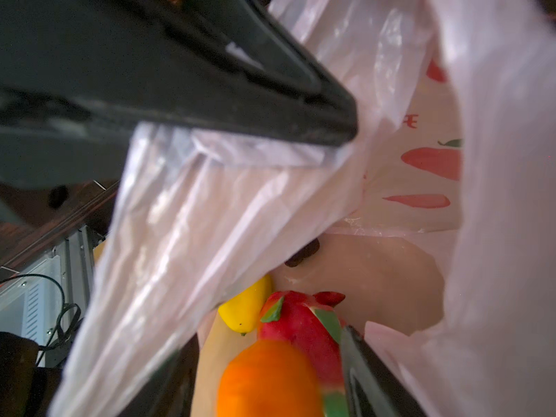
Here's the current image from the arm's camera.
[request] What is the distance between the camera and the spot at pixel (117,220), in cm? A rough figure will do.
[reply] approximately 5cm
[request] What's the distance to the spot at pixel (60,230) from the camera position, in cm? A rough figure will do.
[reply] approximately 46cm
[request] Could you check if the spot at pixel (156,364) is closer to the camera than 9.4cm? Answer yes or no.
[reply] yes
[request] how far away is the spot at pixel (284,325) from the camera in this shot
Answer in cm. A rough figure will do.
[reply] approximately 20cm
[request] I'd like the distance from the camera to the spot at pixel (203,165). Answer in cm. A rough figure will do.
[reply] approximately 5cm
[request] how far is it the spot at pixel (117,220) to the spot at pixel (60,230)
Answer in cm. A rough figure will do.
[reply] approximately 58cm
